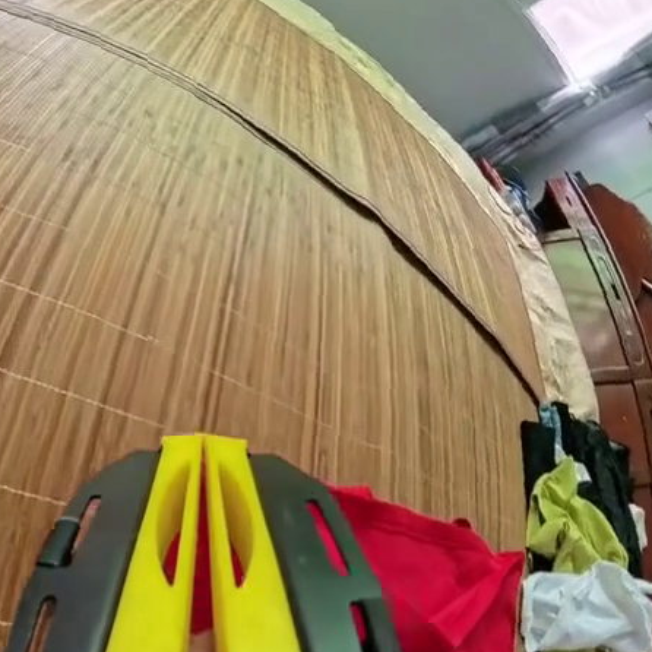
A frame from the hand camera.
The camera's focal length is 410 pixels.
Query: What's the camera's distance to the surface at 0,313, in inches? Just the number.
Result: 10.2
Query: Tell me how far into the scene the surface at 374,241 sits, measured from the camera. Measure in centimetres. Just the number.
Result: 78.5
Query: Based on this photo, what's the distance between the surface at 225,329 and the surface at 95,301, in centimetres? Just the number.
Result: 14.2
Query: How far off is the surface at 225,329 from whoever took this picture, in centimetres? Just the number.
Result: 43.0
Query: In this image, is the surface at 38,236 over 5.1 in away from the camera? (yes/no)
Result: Yes.
